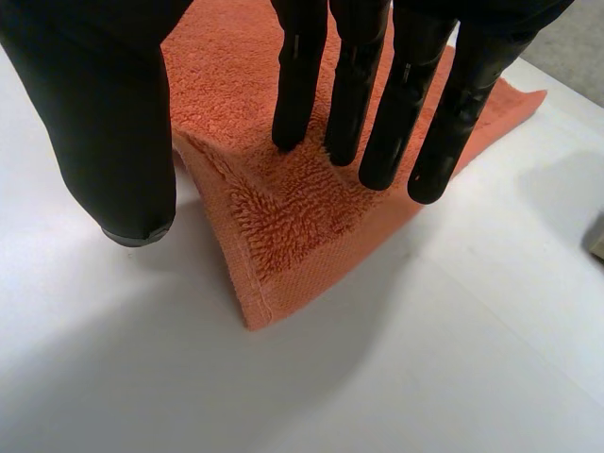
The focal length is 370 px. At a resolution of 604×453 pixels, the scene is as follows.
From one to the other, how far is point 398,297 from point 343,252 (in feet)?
0.090

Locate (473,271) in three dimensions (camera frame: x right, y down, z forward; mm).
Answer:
(80, 22, 169)

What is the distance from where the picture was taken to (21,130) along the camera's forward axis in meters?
0.137

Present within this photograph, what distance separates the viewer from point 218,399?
10.0cm

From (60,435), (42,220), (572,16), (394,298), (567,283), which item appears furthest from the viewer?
(572,16)

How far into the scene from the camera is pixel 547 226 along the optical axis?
220 mm

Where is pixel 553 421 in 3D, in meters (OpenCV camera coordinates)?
(0.090, 0.070, 0.129)

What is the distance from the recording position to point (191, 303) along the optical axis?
11.5 cm

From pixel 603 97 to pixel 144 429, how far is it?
0.676 metres

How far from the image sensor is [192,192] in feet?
0.462

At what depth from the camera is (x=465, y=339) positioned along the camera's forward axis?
0.463 feet

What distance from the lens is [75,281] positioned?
108 mm

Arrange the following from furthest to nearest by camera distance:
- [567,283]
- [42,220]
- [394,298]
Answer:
[567,283] > [394,298] > [42,220]

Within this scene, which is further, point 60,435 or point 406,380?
point 406,380

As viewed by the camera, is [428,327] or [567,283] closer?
[428,327]

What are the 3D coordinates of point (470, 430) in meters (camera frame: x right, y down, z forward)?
(0.055, 0.066, 0.117)

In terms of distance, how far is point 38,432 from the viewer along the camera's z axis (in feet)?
0.281

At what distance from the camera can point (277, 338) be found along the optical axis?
116 mm

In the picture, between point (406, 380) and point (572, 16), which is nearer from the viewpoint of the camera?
point (406, 380)

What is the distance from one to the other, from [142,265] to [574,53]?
0.650 metres

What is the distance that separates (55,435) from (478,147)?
0.900 feet

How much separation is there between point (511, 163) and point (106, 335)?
271 millimetres

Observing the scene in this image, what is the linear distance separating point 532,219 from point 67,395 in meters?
0.239
